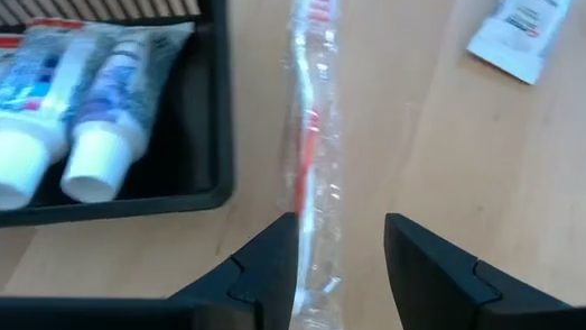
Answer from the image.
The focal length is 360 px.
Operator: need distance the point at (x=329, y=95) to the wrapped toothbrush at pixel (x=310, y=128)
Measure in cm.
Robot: I'd say 2.0 cm.
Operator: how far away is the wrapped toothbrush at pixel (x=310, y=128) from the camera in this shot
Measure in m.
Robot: 0.164 m, roughly.
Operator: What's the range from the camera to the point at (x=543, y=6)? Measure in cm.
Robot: Maybe 17.2 cm.
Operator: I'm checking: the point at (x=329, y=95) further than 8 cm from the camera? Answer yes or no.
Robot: Yes.
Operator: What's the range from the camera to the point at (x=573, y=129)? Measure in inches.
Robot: The point at (x=573, y=129) sits about 6.6 in away.
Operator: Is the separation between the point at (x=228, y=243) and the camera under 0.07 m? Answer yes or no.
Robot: No.
